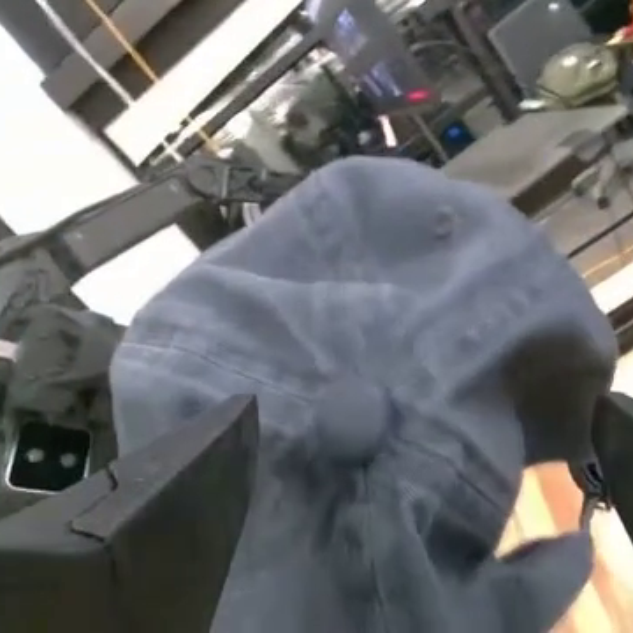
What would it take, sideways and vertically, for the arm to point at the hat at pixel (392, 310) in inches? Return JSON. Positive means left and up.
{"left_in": 0.3, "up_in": 0.5}
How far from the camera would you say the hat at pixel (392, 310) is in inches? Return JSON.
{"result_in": 5.1}
